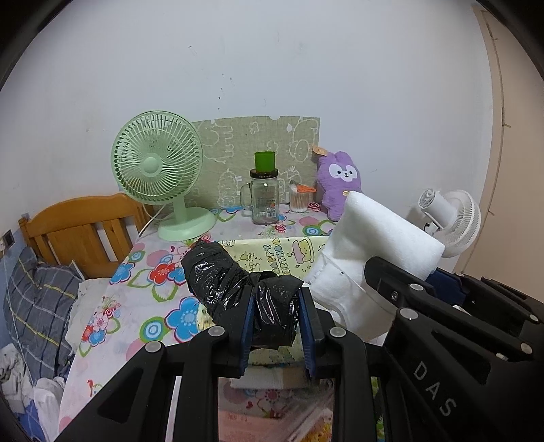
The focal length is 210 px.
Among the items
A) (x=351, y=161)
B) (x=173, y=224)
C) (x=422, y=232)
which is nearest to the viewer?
(x=422, y=232)

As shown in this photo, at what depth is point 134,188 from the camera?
0.378 metres

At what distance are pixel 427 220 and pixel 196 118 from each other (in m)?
0.869

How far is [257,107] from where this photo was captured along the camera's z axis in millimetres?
520

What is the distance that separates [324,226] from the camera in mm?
544

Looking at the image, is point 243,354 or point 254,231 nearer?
point 243,354

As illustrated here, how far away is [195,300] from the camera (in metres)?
0.332

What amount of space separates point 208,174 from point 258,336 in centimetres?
59.2

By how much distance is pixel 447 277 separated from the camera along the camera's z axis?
90mm

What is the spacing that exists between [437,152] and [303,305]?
958 millimetres

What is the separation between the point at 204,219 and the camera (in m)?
0.554

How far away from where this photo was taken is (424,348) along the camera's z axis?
4.4cm

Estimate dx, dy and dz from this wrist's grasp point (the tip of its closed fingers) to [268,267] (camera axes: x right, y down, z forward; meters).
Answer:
(-0.008, 0.012, 0.197)

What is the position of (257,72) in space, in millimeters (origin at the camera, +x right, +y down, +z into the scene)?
(-49, -473, 461)

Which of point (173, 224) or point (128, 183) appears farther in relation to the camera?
point (173, 224)

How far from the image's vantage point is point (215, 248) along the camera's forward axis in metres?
0.151

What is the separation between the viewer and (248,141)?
573 mm

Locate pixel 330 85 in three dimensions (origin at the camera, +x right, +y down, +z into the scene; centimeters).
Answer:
(17.2, -46.5, 50.0)

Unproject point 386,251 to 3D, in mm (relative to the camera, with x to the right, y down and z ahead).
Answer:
(65, 8, 109)

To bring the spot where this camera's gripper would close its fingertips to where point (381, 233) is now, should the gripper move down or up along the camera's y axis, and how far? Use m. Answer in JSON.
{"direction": "up", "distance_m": 0.037}

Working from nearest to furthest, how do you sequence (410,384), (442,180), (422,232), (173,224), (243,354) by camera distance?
(410,384) < (243,354) < (422,232) < (173,224) < (442,180)

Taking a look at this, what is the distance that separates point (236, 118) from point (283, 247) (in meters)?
0.437

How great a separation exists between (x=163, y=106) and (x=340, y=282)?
0.653 metres

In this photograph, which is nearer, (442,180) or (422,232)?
(422,232)

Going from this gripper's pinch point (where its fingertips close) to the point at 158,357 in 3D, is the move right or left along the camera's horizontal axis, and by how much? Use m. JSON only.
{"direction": "left", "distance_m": 0.043}

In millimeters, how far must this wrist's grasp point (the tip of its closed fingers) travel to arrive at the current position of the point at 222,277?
35

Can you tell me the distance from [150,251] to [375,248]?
0.504 m
